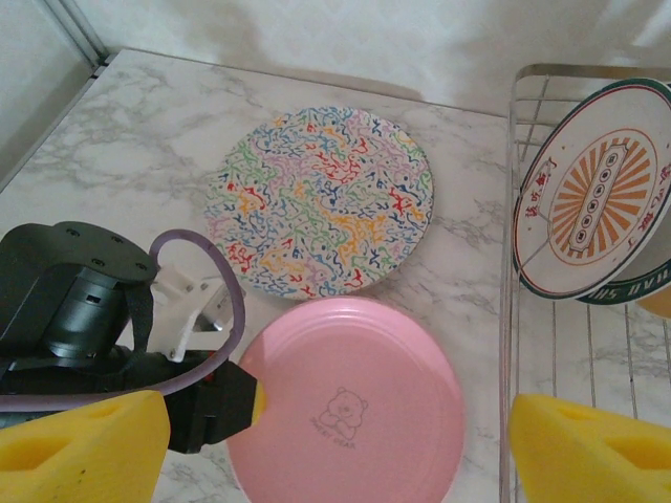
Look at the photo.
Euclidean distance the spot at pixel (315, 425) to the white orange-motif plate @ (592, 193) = 30.4 cm
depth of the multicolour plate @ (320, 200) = 46.1 cm
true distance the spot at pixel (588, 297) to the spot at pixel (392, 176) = 22.9 cm
